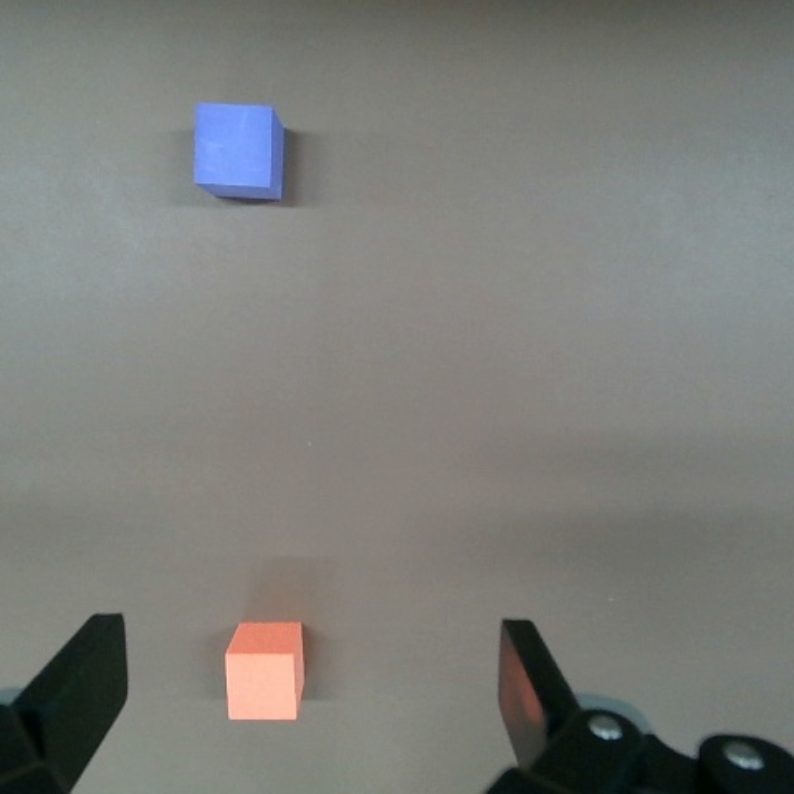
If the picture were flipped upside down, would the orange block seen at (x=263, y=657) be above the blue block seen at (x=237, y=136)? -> yes
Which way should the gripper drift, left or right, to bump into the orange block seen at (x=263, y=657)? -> left
